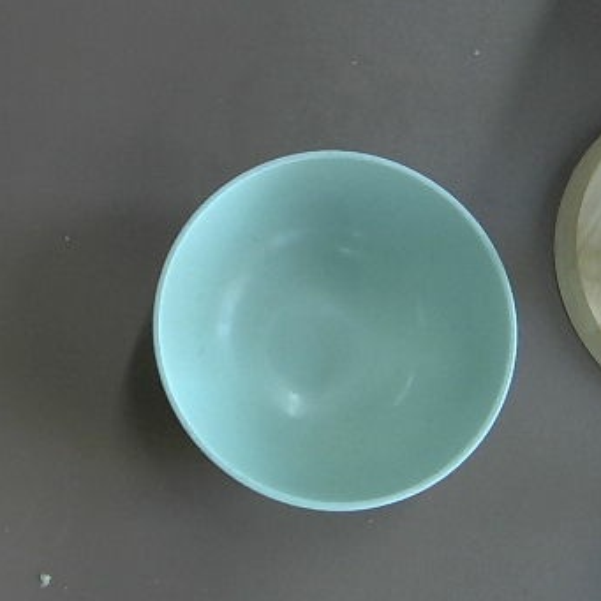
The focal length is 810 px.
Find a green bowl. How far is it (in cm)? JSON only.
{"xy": [337, 305], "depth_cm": 35.2}
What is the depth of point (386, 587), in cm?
34.1
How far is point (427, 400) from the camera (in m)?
0.325
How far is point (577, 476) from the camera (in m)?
0.346
